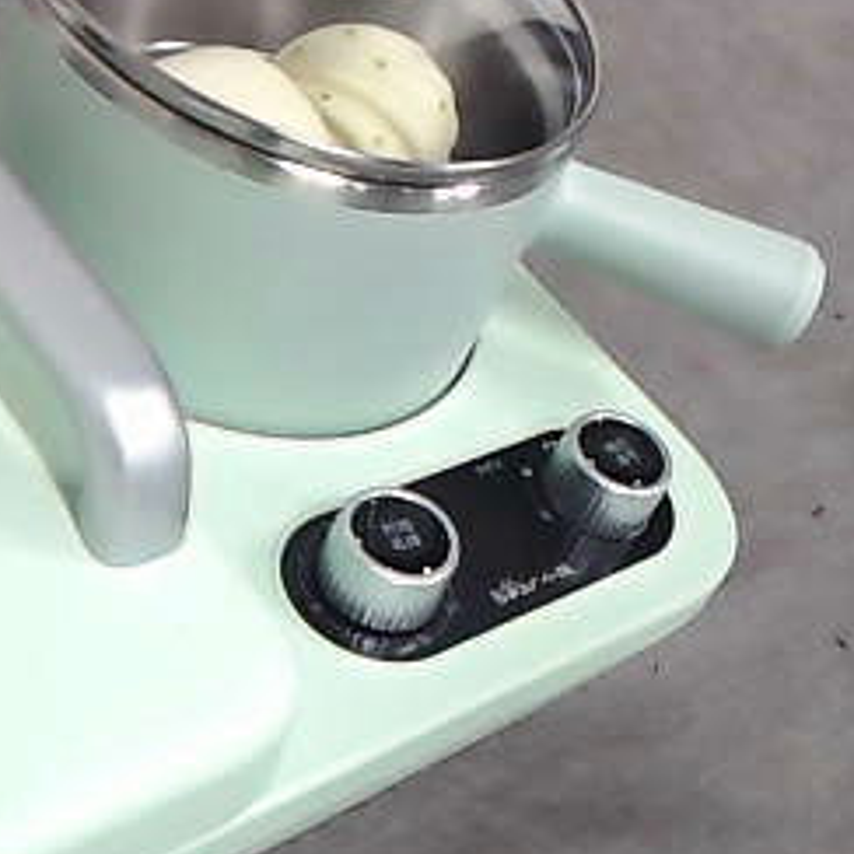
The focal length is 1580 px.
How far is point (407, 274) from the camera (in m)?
0.395
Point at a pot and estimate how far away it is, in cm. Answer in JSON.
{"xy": [313, 264], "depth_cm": 38.3}
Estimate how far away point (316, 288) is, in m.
0.389
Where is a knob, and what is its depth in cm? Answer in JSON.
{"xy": [390, 544], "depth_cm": 39.8}
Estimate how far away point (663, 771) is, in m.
0.477
